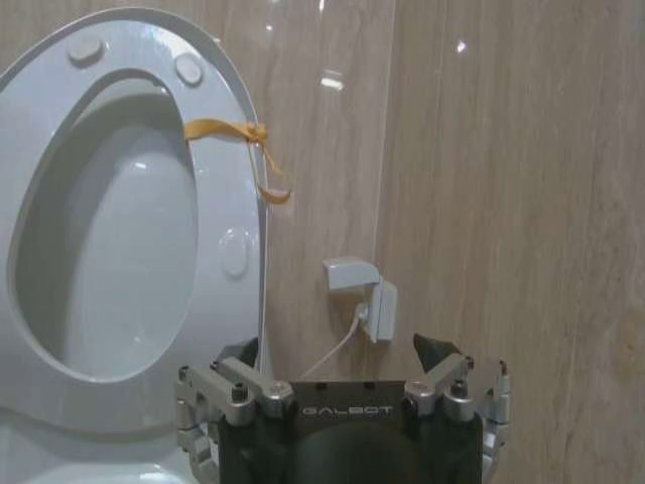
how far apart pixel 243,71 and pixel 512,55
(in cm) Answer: 56.4 cm
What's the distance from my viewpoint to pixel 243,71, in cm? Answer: 76.7 cm
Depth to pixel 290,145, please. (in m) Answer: 0.783 m
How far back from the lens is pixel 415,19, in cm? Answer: 80.3 cm
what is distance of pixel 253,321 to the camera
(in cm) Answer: 38.4 cm
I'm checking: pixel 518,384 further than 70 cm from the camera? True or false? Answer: false
